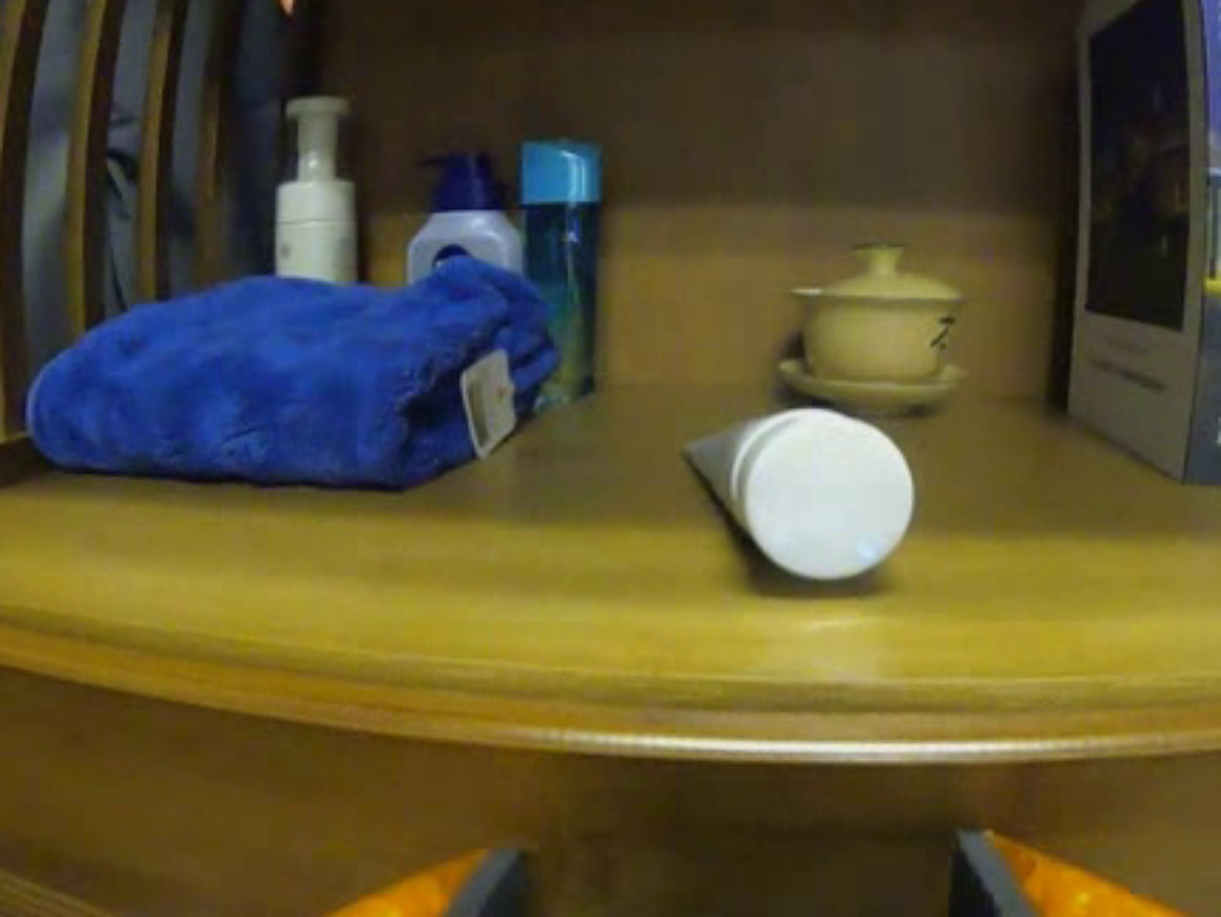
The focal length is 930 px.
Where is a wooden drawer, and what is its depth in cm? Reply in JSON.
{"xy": [268, 804], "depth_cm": 14.9}
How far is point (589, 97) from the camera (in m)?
0.47
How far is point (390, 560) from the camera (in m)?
0.21
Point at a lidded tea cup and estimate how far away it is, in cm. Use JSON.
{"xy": [875, 325], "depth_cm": 39.6}
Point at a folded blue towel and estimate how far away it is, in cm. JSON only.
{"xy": [288, 373], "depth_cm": 25.5}
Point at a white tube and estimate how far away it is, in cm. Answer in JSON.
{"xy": [807, 489], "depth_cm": 19.7}
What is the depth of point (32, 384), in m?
0.27
